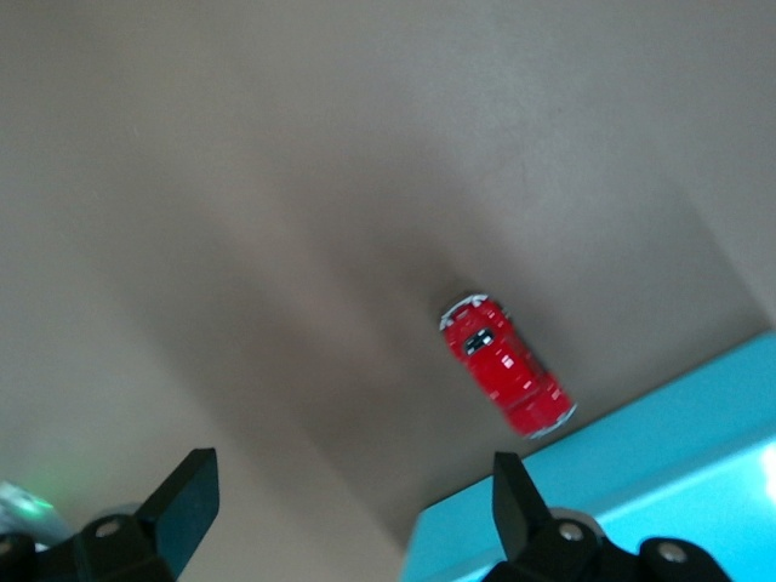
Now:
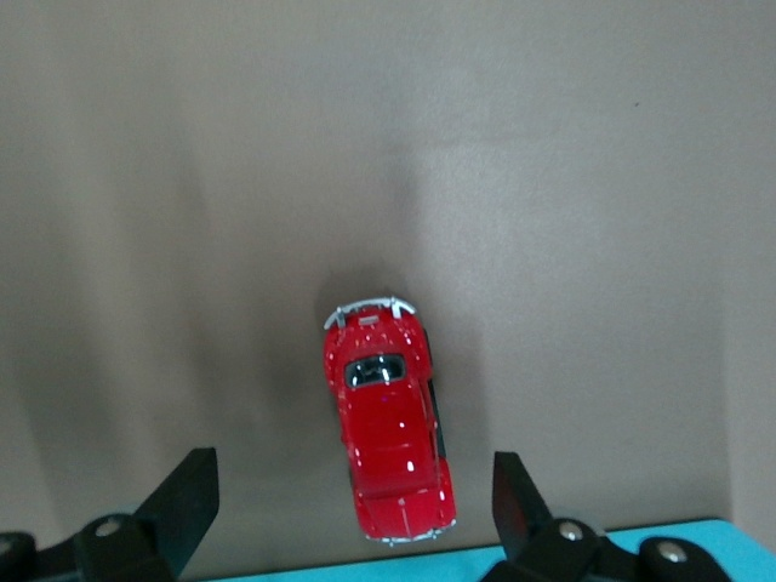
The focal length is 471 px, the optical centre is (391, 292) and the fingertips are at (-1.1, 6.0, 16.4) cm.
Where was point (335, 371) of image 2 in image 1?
[457, 351]
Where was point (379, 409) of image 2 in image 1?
[491, 361]
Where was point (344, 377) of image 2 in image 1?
[464, 352]
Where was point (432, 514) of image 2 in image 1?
[555, 408]
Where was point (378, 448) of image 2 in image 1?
[501, 383]
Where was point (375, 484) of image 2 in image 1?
[509, 403]
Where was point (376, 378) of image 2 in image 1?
[481, 345]
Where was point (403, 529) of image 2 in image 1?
[539, 425]
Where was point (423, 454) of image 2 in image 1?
[528, 375]
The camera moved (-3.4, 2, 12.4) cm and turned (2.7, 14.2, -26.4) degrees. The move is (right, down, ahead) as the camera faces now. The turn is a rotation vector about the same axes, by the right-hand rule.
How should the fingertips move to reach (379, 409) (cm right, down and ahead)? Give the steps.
Same point in image 1: (491, 361)
Lens distortion: small
Without the rotation = (491, 361) rotated by (-2.7, -14.2, 26.4) degrees = (331, 393)
Parallax in x = 331 - 379 = -48 px
Pixels from centre = 331 - 391 = -60 px
Depth = (focal length * move right - pixels from centre * move ahead) / parallax = (471 * (-3.4) - (-60) * 12.4) / (-48) = (-1601.4 - (-744)) / (-48) = -857.4 / (-48) = 17.9 cm
Right of the camera = (x - centre x) * depth / focal length = (379 - 391) * 17.9 / 471 = -0.5 cm
Down from the camera = (y - centre y) * depth / focal length = (409 - 292) * 17.9 / 471 = 4.4 cm
Offset = (right, down, depth) - fingertips = (-0.5, 4.4, 17.9) - (-1.1, 6.0, 16.4) = (0.6, -1.6, 1.5) cm
Is that point where the fingertips would close? no
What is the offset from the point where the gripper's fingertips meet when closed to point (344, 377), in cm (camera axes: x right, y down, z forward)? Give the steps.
Same point in image 1: (464, 352)
Lens distortion: small
Without the rotation = (464, 352) rotated by (-2.7, -14.2, 26.4) degrees = (311, 374)
Parallax in x = 311 - 344 = -33 px
Pixels from centre = 311 - 391 = -80 px
Depth = (focal length * move right - pixels from centre * move ahead) / parallax = (471 * (-3.4) - (-80) * 12.4) / (-33) = (-1601.4 - (-992)) / (-33) = -609.4 / (-33) = 18.5 cm
Right of the camera = (x - centre x) * depth / focal length = (344 - 391) * 18.5 / 471 = -1.8 cm
Down from the camera = (y - centre y) * depth / focal length = (377 - 292) * 18.5 / 471 = 3.3 cm
Offset = (right, down, depth) - fingertips = (-1.8, 3.3, 18.5) - (-1.1, 6.0, 16.4) = (-0.7, -2.7, 2.1) cm
Is that point where the fingertips would close? no
